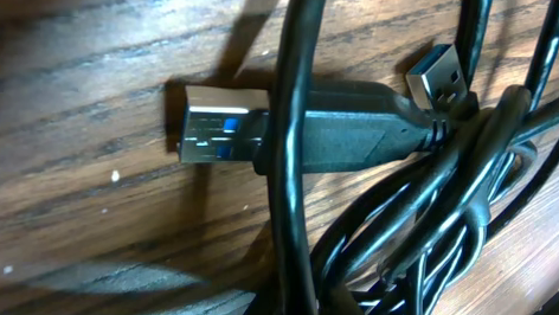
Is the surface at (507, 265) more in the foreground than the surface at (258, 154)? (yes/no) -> no
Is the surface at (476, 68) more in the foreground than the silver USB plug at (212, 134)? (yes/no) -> no
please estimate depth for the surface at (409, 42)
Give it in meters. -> 0.075 m, roughly.
